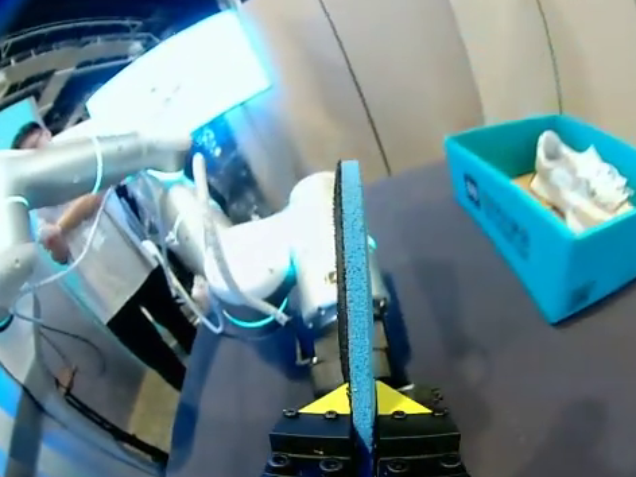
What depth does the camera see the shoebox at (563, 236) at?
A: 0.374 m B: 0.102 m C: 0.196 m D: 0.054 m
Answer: C
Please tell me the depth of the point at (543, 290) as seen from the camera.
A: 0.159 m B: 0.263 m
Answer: B
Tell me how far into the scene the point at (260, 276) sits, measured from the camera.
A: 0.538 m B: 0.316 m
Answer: B
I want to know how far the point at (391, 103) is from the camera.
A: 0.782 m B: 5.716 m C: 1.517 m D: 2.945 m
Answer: C
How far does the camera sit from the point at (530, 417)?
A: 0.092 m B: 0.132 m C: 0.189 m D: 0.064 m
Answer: C
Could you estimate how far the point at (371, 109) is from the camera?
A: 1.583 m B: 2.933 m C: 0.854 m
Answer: A
